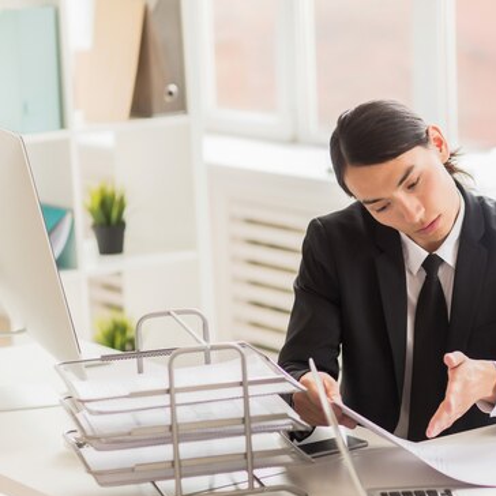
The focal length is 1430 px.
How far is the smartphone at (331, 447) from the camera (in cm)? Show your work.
Edges: (301, 452), (366, 440)
Physical span across the view ≈ 10.2 cm
Span in the image = √((366 - 301)² + (452 - 440)²) = 66 px
Depth = focal length × physical span / span in the image = 1430 × 10.2 / 66 = 221.0 cm
